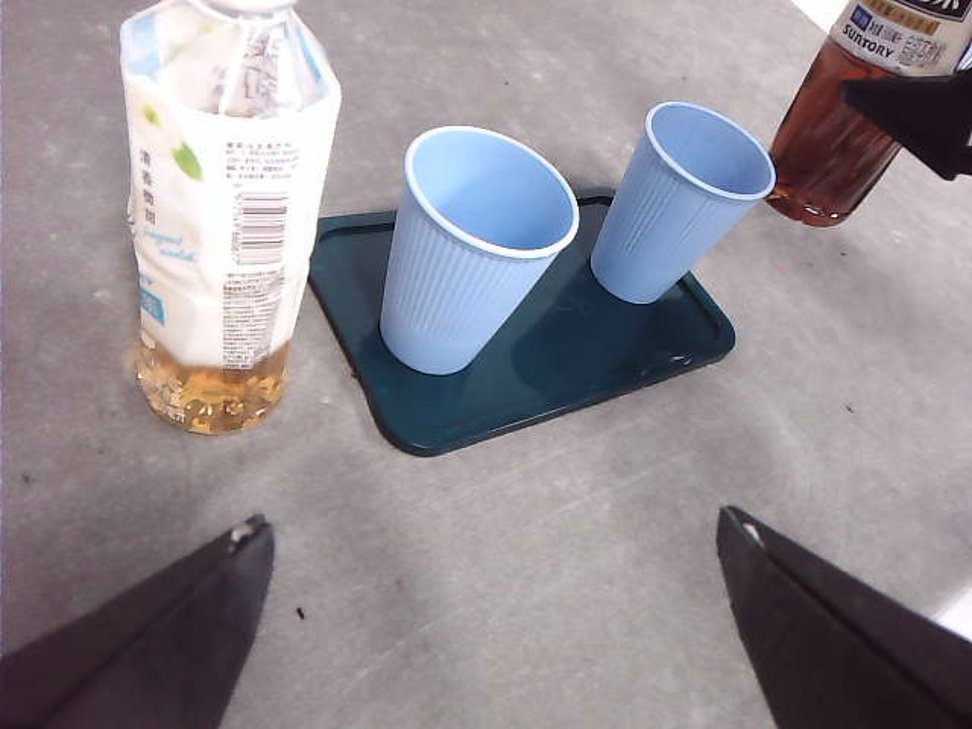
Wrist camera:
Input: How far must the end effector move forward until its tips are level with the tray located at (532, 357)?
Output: 0.279 meters
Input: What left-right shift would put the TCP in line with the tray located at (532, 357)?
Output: right 0.020 meters
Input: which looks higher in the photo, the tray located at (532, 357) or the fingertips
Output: the tray located at (532, 357)
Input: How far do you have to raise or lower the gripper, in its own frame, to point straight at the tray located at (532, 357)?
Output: down 0.068 meters
